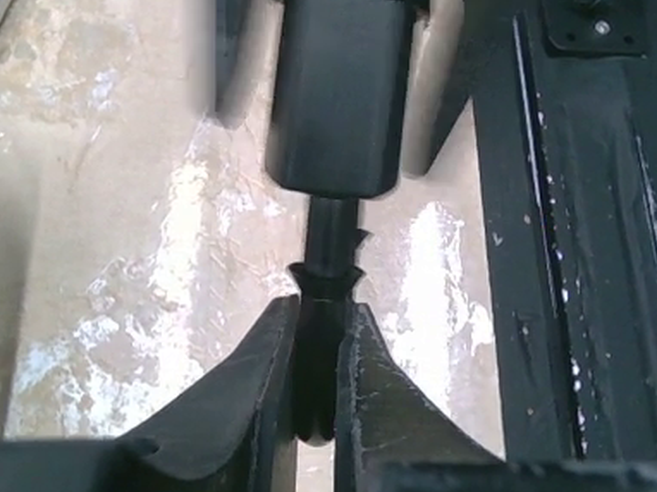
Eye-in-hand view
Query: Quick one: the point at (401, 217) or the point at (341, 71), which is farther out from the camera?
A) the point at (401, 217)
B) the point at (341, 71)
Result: A
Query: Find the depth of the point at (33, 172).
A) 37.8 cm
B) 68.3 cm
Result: A
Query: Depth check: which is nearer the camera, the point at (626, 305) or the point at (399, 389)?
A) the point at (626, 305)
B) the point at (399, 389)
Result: B
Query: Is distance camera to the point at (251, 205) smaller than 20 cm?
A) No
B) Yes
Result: A
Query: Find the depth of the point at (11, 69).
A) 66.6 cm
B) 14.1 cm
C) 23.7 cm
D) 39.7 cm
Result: D
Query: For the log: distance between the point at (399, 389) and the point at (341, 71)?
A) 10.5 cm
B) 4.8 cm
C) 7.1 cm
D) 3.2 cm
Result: B
